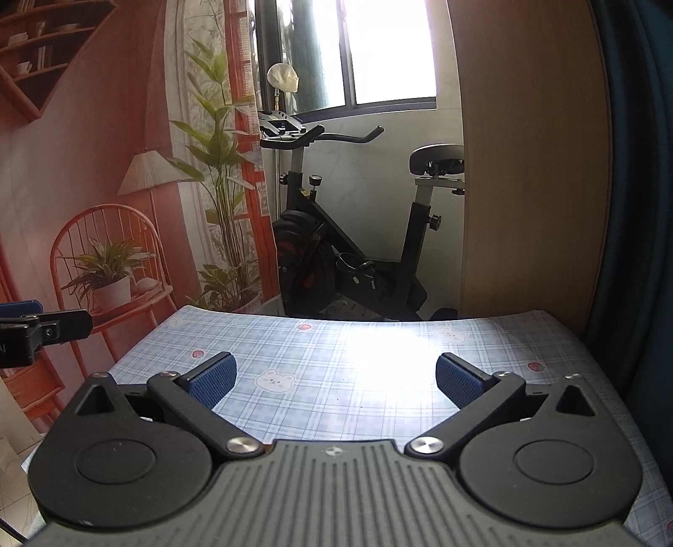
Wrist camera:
point (x=160, y=350) depth from viewpoint (millimeters) = 566
measured depth of point (x=224, y=197) (millimeters) = 1098
point (x=182, y=266) or point (x=502, y=434) farther away = point (x=182, y=266)
point (x=445, y=431) z-depth (millimeters) = 61
camera range to point (x=359, y=118) (millimeters) = 1286
